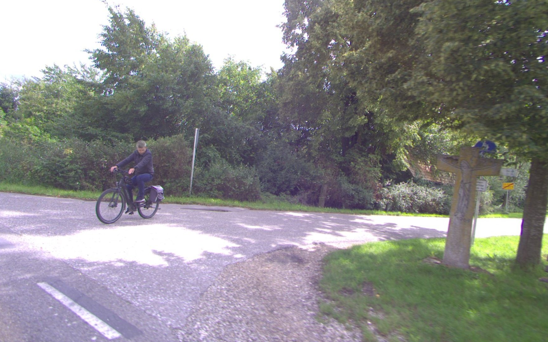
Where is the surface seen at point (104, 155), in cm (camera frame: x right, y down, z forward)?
(-631, -54, 1184)

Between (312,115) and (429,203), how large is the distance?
8.88 m

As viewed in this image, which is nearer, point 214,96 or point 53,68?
point 214,96

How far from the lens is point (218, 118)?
16.4 meters

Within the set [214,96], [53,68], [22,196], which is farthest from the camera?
[53,68]

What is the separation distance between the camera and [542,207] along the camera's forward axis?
5.97 m

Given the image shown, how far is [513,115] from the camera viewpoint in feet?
12.0

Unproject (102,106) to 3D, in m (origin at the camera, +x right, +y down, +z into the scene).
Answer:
(-7.62, -2.78, 14.22)

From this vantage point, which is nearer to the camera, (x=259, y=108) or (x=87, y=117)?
(x=87, y=117)

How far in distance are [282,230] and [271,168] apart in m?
7.81

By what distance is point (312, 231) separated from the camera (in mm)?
8989

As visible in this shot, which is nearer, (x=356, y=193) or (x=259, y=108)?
(x=356, y=193)

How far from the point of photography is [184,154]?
12.5 meters

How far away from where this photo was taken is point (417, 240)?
9194 mm

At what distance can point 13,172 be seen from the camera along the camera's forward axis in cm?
1040

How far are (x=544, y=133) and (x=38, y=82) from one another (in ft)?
85.1

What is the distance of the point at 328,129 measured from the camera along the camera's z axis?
18.1 metres

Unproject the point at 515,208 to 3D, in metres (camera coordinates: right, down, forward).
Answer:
(28.95, 4.30, 36.21)

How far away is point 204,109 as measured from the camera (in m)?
14.6

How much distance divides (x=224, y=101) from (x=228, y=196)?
378 inches

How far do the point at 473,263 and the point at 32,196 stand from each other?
11.2m

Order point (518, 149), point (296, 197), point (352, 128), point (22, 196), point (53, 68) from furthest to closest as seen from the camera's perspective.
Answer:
1. point (53, 68)
2. point (352, 128)
3. point (296, 197)
4. point (22, 196)
5. point (518, 149)

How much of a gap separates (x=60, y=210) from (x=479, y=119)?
8577 mm
